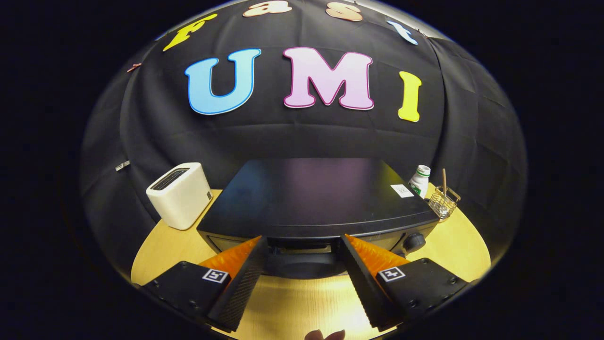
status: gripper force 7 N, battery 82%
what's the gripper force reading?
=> The gripper force is 7 N.
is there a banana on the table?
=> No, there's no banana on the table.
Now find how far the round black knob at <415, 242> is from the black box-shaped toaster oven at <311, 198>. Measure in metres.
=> Just about 0.171 m.
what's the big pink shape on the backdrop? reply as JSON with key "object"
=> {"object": "letter M"}
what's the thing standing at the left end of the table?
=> a white toaster
